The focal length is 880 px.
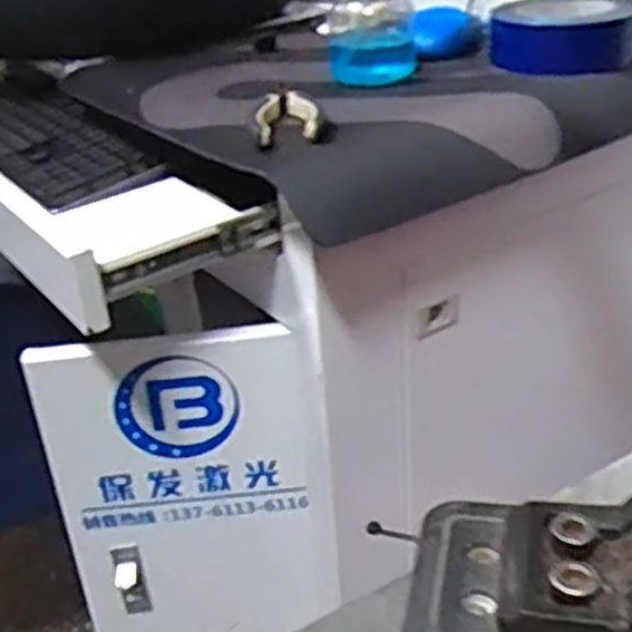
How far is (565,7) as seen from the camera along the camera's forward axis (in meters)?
0.81

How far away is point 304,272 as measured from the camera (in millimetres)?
692

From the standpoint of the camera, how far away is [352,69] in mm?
813

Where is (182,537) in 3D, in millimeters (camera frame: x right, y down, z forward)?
(-117, 194, 761)

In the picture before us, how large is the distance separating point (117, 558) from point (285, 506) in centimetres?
15.3

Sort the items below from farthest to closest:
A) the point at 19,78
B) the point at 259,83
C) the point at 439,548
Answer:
the point at 19,78 > the point at 259,83 > the point at 439,548

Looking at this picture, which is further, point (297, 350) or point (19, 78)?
point (19, 78)

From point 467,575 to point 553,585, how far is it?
0.098 ft

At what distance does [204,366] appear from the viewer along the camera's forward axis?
68.8 cm

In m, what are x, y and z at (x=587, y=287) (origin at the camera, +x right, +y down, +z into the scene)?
(0.225, -0.024, 0.740)

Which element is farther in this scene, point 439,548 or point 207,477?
point 207,477

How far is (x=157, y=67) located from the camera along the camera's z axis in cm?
81.4

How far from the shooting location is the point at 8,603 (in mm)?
1222

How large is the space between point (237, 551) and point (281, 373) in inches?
7.17

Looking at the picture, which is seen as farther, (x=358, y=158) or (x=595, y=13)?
(x=595, y=13)

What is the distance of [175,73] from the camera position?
81.2 centimetres

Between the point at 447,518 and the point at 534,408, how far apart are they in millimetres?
511

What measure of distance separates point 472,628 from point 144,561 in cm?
56.4

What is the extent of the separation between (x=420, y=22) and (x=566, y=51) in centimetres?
13.7

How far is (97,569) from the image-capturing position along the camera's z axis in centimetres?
75.8

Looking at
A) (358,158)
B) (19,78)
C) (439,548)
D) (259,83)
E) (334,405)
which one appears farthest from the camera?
(19,78)

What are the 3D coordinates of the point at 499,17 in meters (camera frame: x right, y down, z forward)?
(0.164, -0.267, 0.796)

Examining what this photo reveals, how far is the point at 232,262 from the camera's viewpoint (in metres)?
0.65
